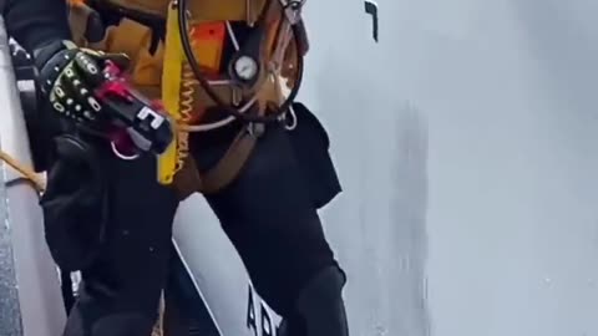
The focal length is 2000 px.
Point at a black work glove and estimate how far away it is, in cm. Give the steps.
Position in the image: (74, 79)
Endpoints: (54, 42), (97, 122)
Size in pixels = √((97 - 54)² + (122 - 42)²) = 91 px
True size ≈ 15.8 cm
Distance from the camera = focal length × true size / size in pixels = 2000 × 15.8 / 91 = 347.3 cm
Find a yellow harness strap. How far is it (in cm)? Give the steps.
Position in the image: (173, 100)
Endpoints: (170, 183), (173, 6)
Size in pixels = √((173 - 170)² + (183 - 6)²) = 177 px
True size ≈ 31.9 cm
Distance from the camera = focal length × true size / size in pixels = 2000 × 31.9 / 177 = 360.5 cm
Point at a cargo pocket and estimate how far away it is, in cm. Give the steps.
Position in the image: (314, 156)
Endpoints: (298, 103), (328, 202)
Size in pixels = √((328 - 298)² + (202 - 103)²) = 103 px
True size ≈ 20.2 cm
Distance from the camera = focal length × true size / size in pixels = 2000 × 20.2 / 103 = 392.2 cm
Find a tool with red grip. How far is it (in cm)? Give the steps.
Position in the image: (133, 117)
Endpoints: (104, 69), (157, 153)
Size in pixels = √((157 - 104)² + (153 - 69)²) = 99 px
True size ≈ 17.3 cm
Distance from the camera = focal length × true size / size in pixels = 2000 × 17.3 / 99 = 349.5 cm
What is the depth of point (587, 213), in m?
3.68
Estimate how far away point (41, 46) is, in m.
3.63
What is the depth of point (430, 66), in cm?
404.6
